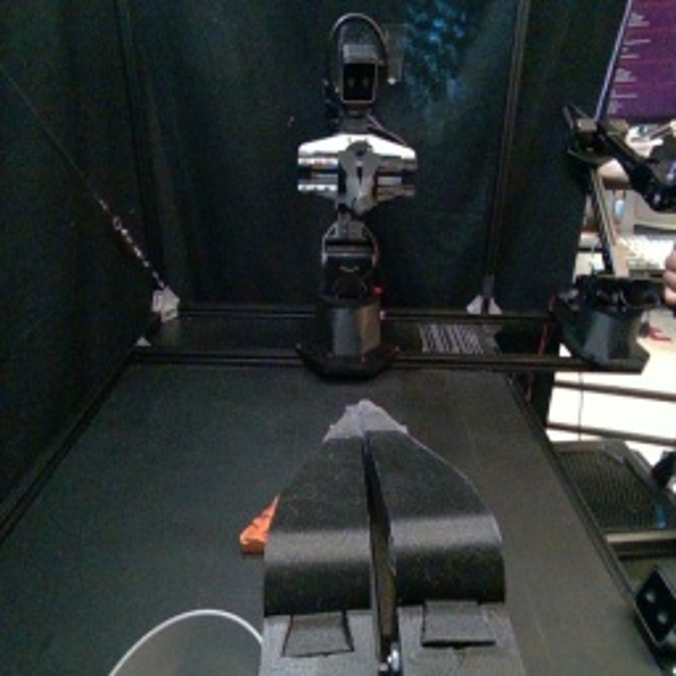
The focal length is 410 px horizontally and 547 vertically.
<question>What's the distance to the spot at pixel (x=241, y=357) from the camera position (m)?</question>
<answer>Approx. 0.868 m</answer>
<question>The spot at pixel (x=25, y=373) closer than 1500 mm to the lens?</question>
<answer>Yes</answer>
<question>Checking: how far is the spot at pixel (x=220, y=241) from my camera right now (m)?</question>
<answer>Approx. 1.060 m</answer>
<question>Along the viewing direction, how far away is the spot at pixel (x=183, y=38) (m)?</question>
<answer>Approx. 0.926 m</answer>
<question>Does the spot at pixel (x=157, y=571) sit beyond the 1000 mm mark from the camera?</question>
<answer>No</answer>
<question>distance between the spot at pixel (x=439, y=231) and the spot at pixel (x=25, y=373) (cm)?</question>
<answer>Approx. 86.8 cm</answer>
